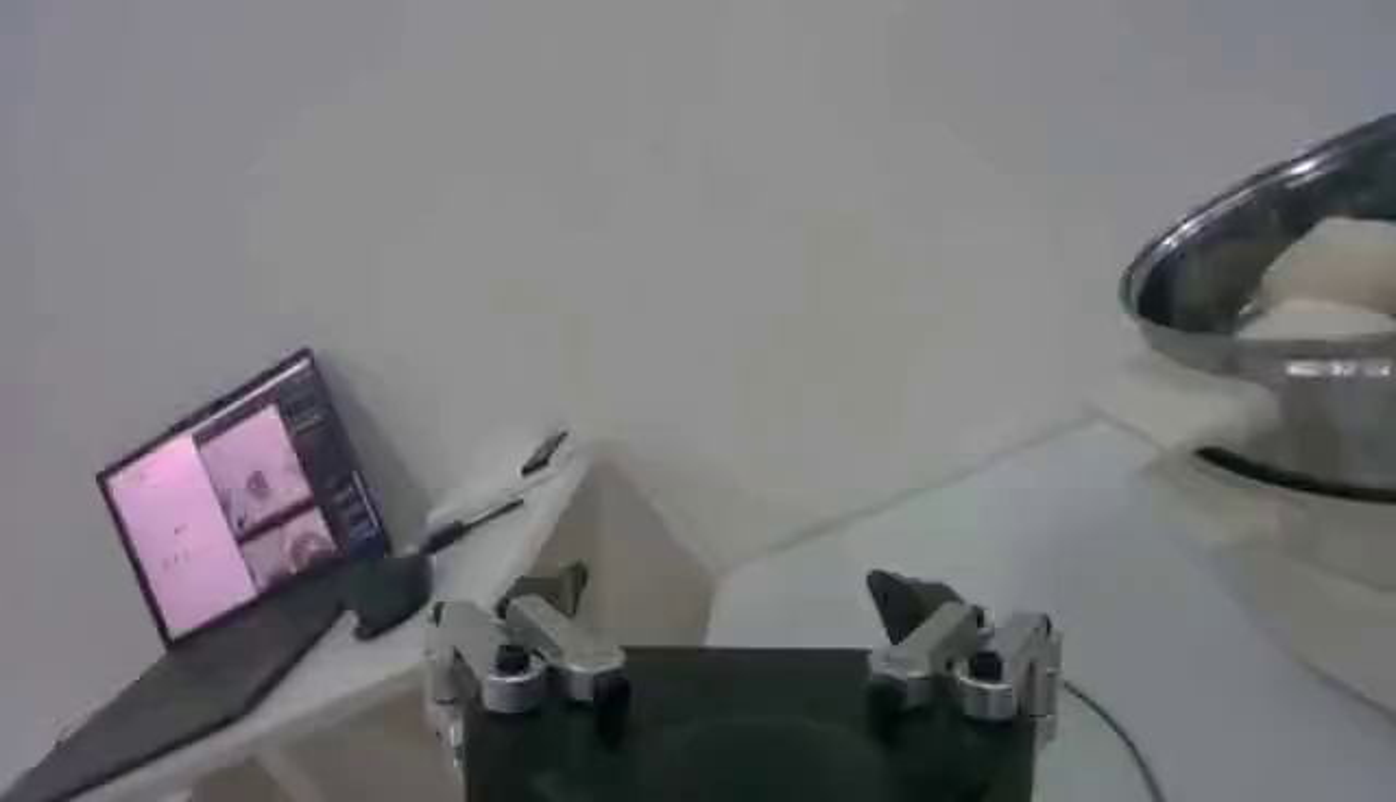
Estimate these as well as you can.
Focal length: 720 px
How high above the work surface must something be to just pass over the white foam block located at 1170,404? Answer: Around 202 mm.
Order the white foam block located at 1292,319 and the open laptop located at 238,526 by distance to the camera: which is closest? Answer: The white foam block.
